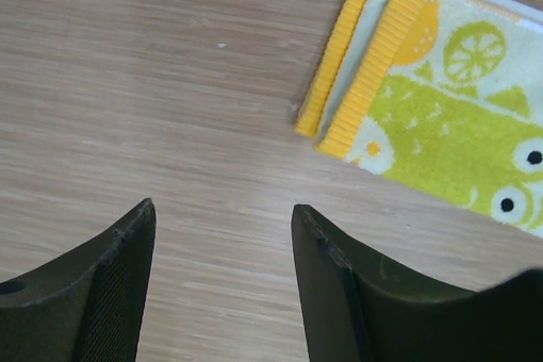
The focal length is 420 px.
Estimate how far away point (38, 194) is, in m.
0.313
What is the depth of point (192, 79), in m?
0.284
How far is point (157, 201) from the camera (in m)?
0.307
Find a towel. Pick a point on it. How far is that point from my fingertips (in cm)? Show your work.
Where the fingertips would meet: at (226, 211), depth ≈ 14.9 cm
Towel: at (456, 107), depth ≈ 26.2 cm
Forward = object depth − fingertip depth = 26.2 − 14.9 = 11.3 cm
Right of the fingertips ≈ 14.2 cm
Down from the fingertips ≈ -5.2 cm
Total distance = √(forward² + right² + down²) = √(11.3² + 14.2² + (-5.2)²) = 18.9 cm
